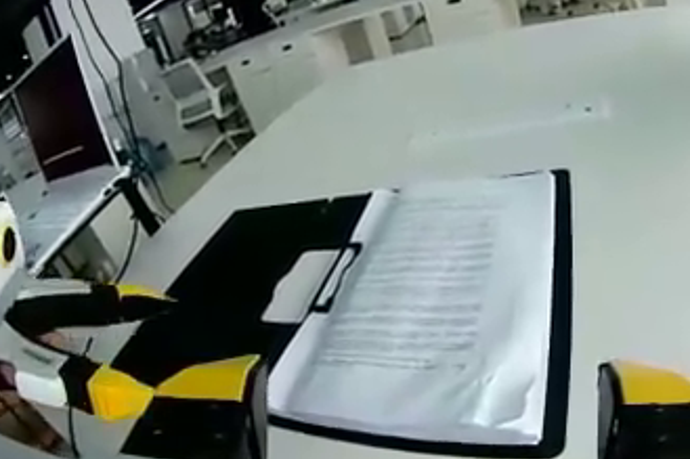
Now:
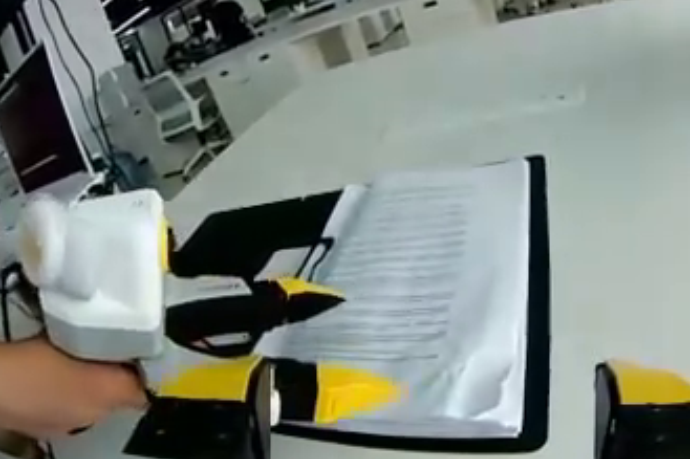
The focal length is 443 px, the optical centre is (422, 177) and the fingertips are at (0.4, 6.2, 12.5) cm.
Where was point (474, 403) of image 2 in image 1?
[500, 412]
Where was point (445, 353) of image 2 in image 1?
[473, 363]
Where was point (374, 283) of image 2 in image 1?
[404, 292]
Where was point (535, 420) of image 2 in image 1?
[555, 428]
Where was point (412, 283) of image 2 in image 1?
[441, 293]
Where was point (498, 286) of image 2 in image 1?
[523, 298]
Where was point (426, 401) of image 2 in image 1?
[454, 409]
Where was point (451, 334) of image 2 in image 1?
[479, 345]
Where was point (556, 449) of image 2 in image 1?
[571, 455]
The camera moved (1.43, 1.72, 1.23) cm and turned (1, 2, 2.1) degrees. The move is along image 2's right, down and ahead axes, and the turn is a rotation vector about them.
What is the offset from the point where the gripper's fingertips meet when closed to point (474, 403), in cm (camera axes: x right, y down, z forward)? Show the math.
In image 1: (500, 412)
Lens distortion: too large to triangulate
Depth ≈ 22.6 cm
Right of the camera ≈ 2.9 cm
Down from the camera ≈ 12.8 cm
Offset = (right, down, depth) - fingertips = (2.9, 12.8, 22.6) - (0.4, 6.2, 12.5) = (2.5, 6.6, 10.1) cm
Between the fingers? no
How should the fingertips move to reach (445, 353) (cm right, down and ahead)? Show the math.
In image 1: (473, 363)
Lens distortion: too large to triangulate
Depth ≈ 26.8 cm
Right of the camera ≈ 1.5 cm
Down from the camera ≈ 11.3 cm
Offset = (right, down, depth) - fingertips = (1.5, 11.3, 26.8) - (0.4, 6.2, 12.5) = (1.1, 5.1, 14.3) cm
Between the fingers? no
